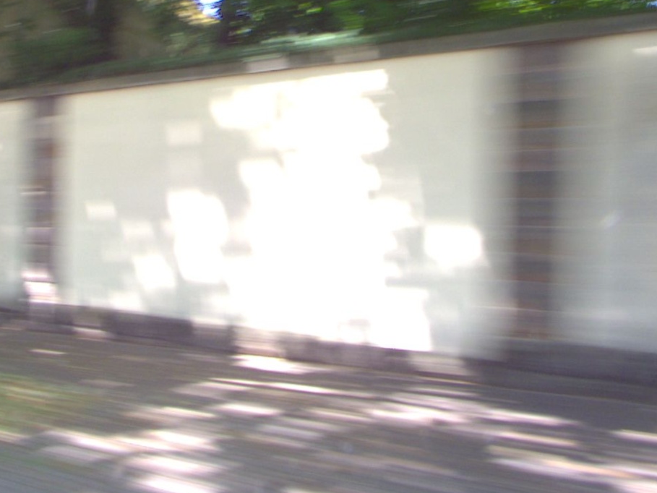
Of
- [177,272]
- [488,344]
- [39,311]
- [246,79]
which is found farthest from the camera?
[39,311]

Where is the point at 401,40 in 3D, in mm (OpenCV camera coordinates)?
(609, -1706, 6188)

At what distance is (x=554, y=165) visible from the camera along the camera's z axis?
5.71 metres

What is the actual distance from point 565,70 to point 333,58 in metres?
1.91

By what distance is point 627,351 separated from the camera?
18.3 ft

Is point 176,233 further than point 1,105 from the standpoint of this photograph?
No

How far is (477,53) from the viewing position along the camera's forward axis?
235 inches

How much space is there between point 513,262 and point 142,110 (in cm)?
405

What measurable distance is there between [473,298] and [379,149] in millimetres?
1442

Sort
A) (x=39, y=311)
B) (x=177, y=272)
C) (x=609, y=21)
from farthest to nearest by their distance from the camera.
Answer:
1. (x=39, y=311)
2. (x=177, y=272)
3. (x=609, y=21)

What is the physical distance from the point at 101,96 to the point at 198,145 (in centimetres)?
147

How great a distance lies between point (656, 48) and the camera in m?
5.46

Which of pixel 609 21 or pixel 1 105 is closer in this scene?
pixel 609 21

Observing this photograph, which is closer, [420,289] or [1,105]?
[420,289]

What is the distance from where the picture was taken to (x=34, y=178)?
8.11 metres

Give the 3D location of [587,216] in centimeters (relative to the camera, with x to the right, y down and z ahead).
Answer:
(192, -22, 569)

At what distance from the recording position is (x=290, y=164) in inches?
264

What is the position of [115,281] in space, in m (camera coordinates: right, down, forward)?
(-2.37, 0.38, 7.68)

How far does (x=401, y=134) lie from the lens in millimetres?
6255

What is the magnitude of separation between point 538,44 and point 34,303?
239 inches

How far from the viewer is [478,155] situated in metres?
6.00

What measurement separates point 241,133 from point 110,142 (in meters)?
1.72

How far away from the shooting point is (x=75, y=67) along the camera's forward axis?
8.17m
